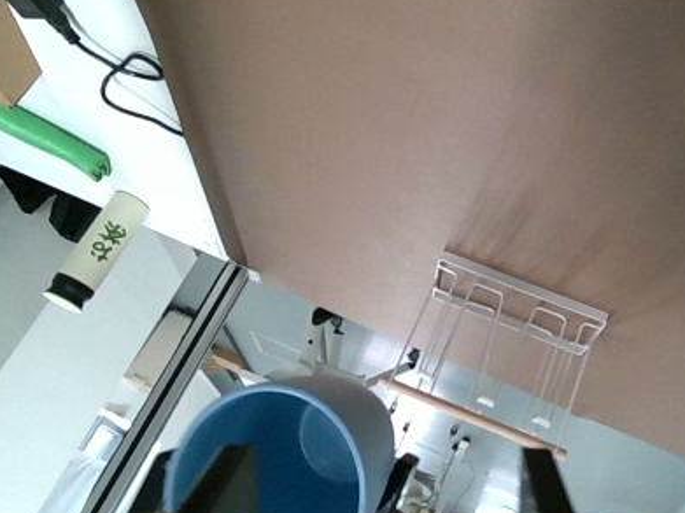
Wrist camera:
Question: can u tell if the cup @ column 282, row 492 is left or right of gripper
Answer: Left, judging by the image.

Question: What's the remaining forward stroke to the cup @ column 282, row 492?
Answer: Around 12.6 centimetres to go.

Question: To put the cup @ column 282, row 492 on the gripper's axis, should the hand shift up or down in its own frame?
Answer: It's down in the gripper's frame.

